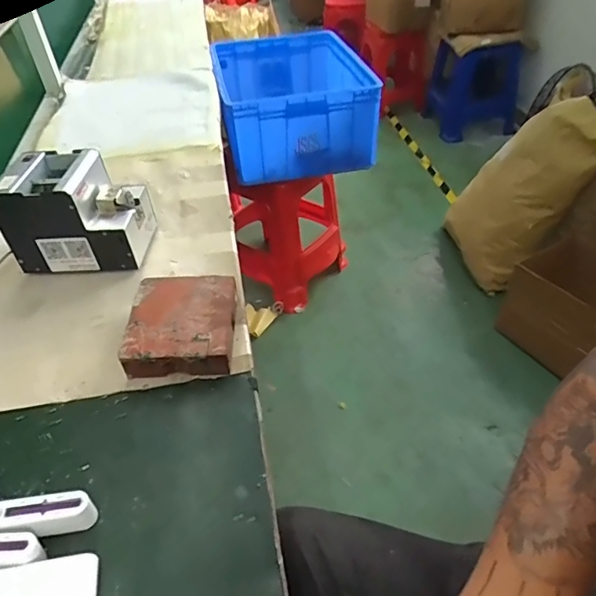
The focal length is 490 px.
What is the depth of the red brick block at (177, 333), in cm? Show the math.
Endpoints: (123, 335), (234, 334)
Actual size: about 14.4 cm
Apparent size = sqrt((234 - 123)^2 + (335 - 334)^2) = 111 px
Distance = focal length * actual size / apparent size = 490 * 14.4 / 111 = 63.6 cm
